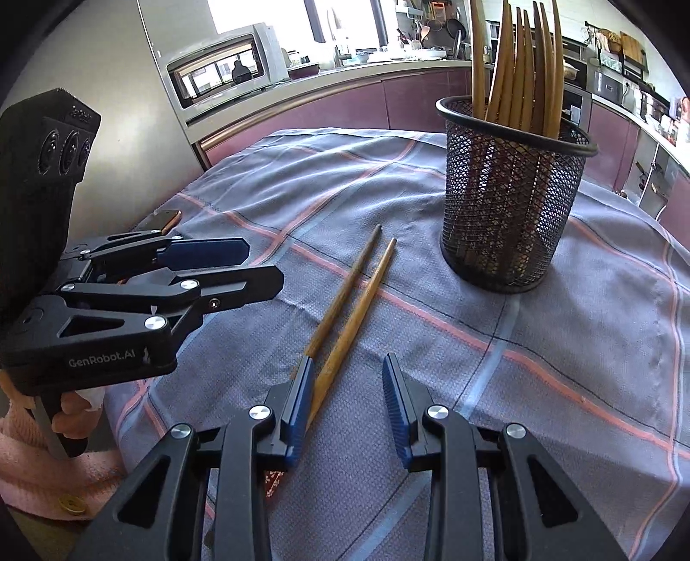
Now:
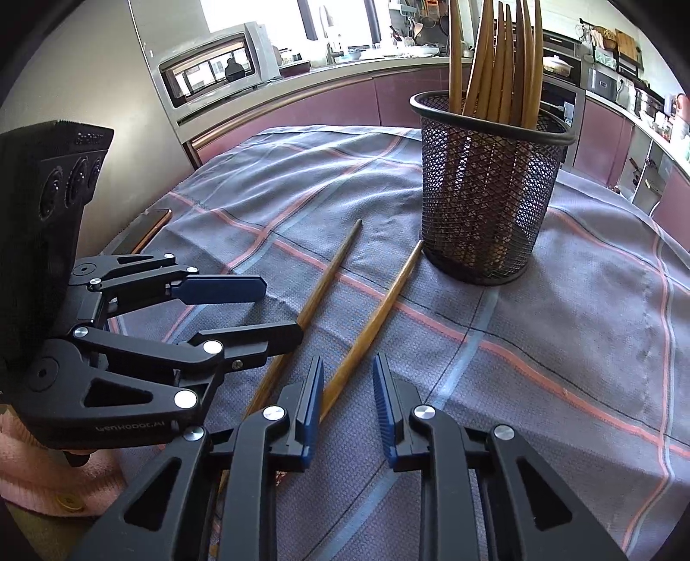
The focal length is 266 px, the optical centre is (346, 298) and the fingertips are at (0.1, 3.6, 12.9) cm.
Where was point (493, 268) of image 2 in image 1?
[515, 277]
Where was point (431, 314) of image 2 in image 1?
[454, 322]
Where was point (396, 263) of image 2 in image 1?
[417, 270]
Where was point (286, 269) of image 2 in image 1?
[305, 274]
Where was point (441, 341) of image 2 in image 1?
[465, 350]
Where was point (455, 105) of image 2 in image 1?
[478, 111]
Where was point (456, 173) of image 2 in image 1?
[480, 181]
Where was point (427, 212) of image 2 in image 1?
[449, 218]
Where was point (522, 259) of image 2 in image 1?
[543, 267]
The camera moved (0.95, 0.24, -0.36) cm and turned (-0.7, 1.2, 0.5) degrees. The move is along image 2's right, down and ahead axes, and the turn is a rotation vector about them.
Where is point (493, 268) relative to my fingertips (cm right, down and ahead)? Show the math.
In image 1: (515, 277)
Lens distortion: too large to triangulate
Depth by eye ≈ 13.6 cm
Right of the camera ≈ 8.5 cm
Down from the camera ≈ -1.7 cm
Offset = (right, down, depth) - fingertips = (8.5, -1.7, 13.6) - (0.1, 3.6, 12.9) = (8.4, -5.3, 0.7) cm
Is that point where the fingertips would close? no
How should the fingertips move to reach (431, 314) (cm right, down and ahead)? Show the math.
In image 1: (454, 322)
Lens distortion: too large to triangulate
Depth by eye ≈ 14.0 cm
Right of the camera = (x - centre x) · depth / focal length = (431 - 346) · 14.0 / 266 = 4.5 cm
Down from the camera = (y - centre y) · depth / focal length = (314 - 298) · 14.0 / 266 = 0.8 cm
Offset = (right, down, depth) - fingertips = (4.5, 0.8, 14.0) - (0.1, 3.6, 12.9) = (4.4, -2.8, 1.1) cm
Is that point where the fingertips would close? no
